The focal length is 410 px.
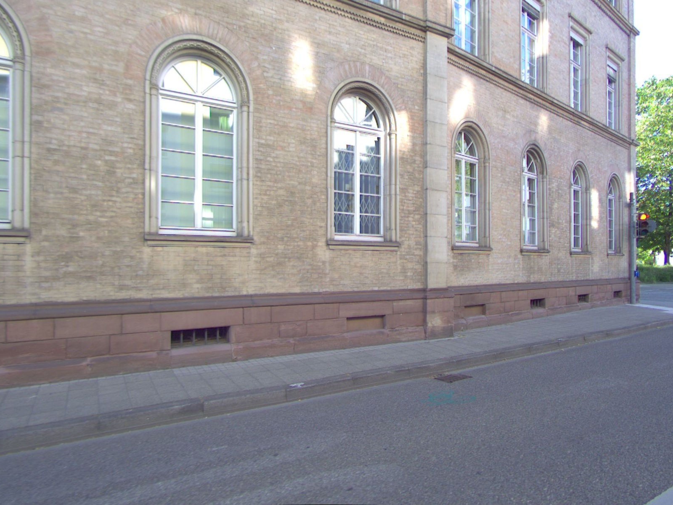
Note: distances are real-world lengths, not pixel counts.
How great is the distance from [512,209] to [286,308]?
7.12m

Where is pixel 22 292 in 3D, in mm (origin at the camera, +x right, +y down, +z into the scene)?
(-3856, 467, 5012)

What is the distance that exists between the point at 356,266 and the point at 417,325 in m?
1.73

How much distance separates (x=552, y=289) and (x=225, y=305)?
9917 mm

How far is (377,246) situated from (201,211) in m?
3.16

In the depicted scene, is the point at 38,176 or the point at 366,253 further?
the point at 366,253

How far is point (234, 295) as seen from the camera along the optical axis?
6338 millimetres

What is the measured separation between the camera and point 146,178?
572 centimetres

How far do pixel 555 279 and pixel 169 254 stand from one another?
1107 cm

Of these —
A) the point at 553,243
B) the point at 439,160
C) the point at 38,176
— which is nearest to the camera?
the point at 38,176

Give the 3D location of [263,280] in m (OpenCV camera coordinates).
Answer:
(-1.17, 0.44, 6.59)

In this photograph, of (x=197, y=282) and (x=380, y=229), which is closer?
(x=197, y=282)

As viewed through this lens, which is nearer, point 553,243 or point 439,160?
point 439,160

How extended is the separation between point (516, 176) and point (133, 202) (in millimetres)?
9341

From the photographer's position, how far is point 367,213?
319 inches

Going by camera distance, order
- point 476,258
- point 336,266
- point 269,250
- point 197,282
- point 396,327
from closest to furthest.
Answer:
1. point 197,282
2. point 269,250
3. point 336,266
4. point 396,327
5. point 476,258

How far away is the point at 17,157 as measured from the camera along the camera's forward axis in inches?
197

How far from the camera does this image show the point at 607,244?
15.8 m

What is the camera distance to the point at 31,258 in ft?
16.5

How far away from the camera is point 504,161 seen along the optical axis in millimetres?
10719

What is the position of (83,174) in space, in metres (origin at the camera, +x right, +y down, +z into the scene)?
(-3.30, -0.97, 5.35)

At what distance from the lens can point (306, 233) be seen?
6.94 m

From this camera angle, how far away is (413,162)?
8176 millimetres
